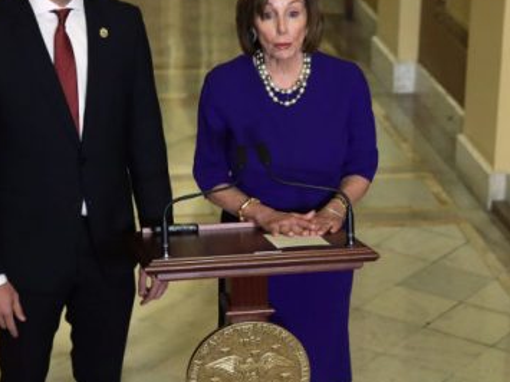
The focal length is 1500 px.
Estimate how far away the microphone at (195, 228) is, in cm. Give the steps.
Opposite edges: (159, 257), (241, 215)
Physical span parallel to the image plane ≈ 21.7 cm
Span in pixels = √((241 − 159)² + (257 − 215)²) = 92 px
Depth = focal length × physical span ÷ span in pixels = 1500 × 21.7 ÷ 92 = 353.8 cm
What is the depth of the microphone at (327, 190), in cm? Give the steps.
Opposite edges: (254, 144), (355, 233)
Physical span parallel to the image plane ≈ 31.7 cm
Span in pixels = √((355 − 254)² + (233 − 144)²) = 135 px
Depth = focal length × physical span ÷ span in pixels = 1500 × 31.7 ÷ 135 = 352.2 cm
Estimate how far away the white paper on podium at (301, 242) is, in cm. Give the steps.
Opposite edges: (268, 241), (330, 243)
Physical span parallel to the image plane ≈ 14.4 cm
Span in pixels = √((330 − 268)² + (243 − 241)²) = 62 px
Depth = focal length × physical span ÷ span in pixels = 1500 × 14.4 ÷ 62 = 348.4 cm
